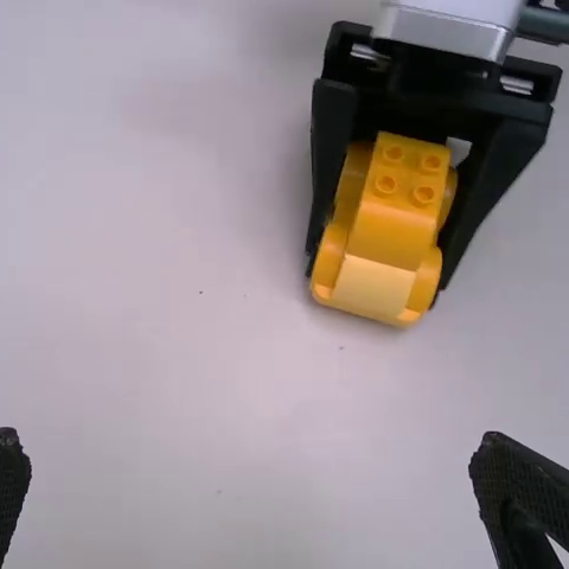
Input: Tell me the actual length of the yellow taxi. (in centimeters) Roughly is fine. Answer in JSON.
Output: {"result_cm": 8}
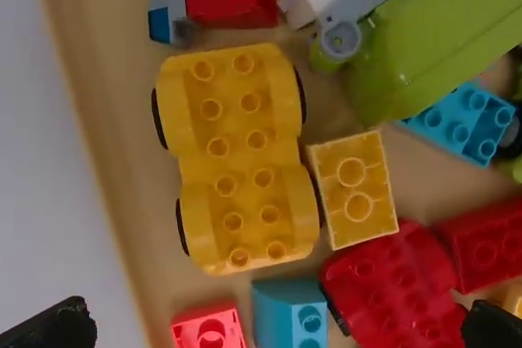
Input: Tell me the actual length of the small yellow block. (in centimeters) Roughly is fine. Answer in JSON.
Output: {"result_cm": 5}
